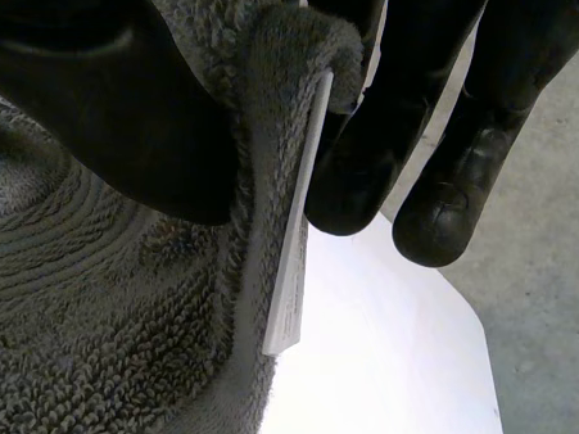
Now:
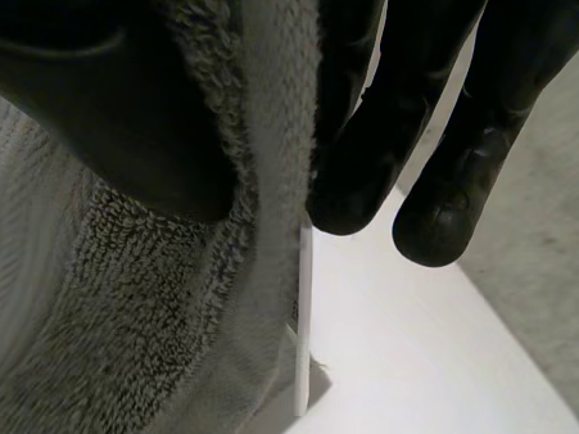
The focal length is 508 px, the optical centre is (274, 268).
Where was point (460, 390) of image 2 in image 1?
[367, 272]
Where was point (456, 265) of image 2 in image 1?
hidden
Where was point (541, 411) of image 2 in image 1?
[436, 292]
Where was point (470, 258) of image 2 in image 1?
hidden
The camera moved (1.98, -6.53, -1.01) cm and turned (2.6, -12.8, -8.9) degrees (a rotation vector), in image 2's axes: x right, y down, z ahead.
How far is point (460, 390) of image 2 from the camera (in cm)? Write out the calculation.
Match in image 1: (367, 272)
Lens distortion: small
Without the rotation = (367, 272) rotated by (-2.6, 12.8, 8.9) degrees = (488, 321)
Parallax in y = 321 - 390 = -69 px
Pixels from centre = 321 - 268 = 53 px
Depth = (focal length × move down - pixels from centre × move ahead) / parallax = (508 × (-6.53) - 53 × (-1.01)) / (-69) = (-3317.24 - (-53.53)) / (-69) = -3263.71 / (-69) = 47.3 cm
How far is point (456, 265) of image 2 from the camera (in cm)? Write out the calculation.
Match in image 1: hidden, so can't triangulate
Estimated depth ≈ 66.7 cm
